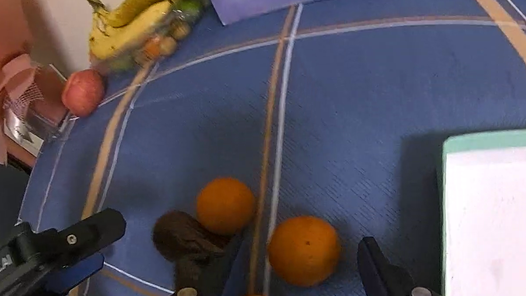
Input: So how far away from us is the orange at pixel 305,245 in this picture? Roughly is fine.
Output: 0.12 metres
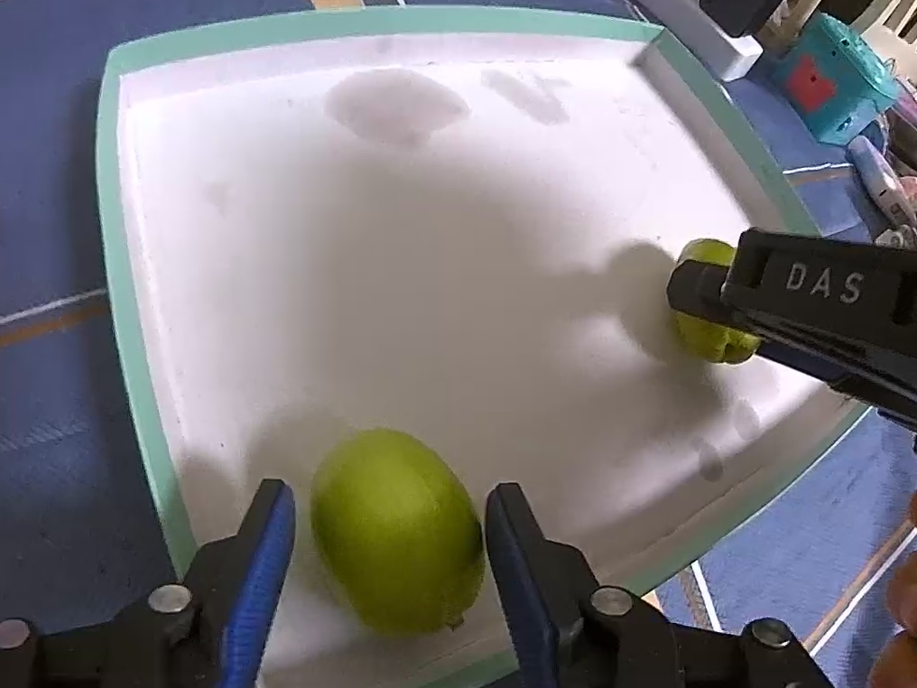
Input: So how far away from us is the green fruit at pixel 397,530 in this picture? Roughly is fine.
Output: 0.11 metres
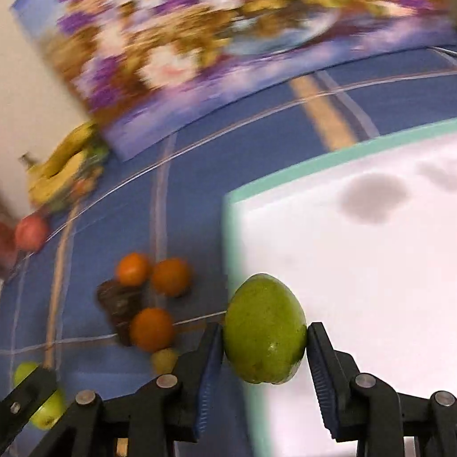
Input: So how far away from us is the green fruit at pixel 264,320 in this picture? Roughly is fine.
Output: 0.11 metres
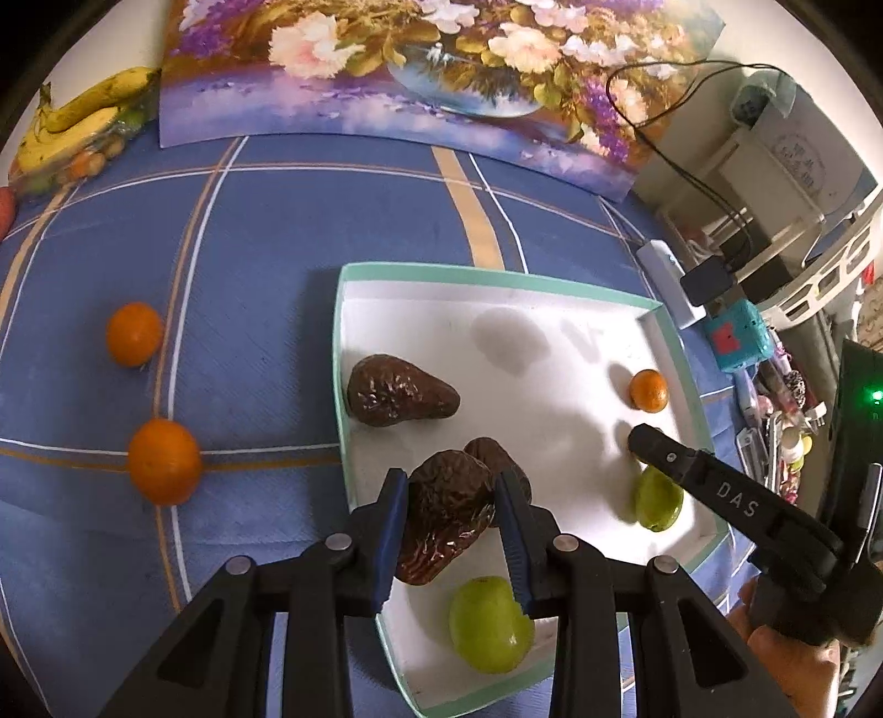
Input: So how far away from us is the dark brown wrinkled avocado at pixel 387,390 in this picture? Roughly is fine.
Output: 0.15 metres
